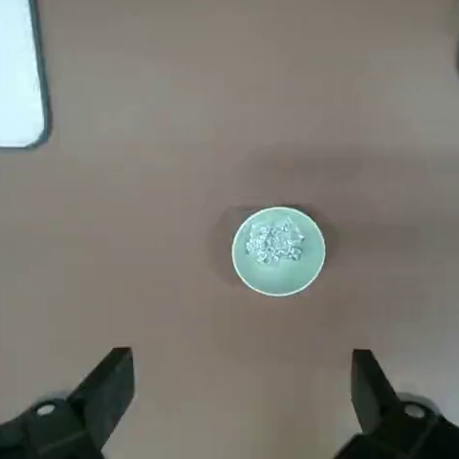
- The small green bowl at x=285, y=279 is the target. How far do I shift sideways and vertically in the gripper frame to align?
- 0.031 metres right; 0.055 metres down
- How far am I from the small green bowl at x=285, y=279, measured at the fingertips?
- around 0.353 metres
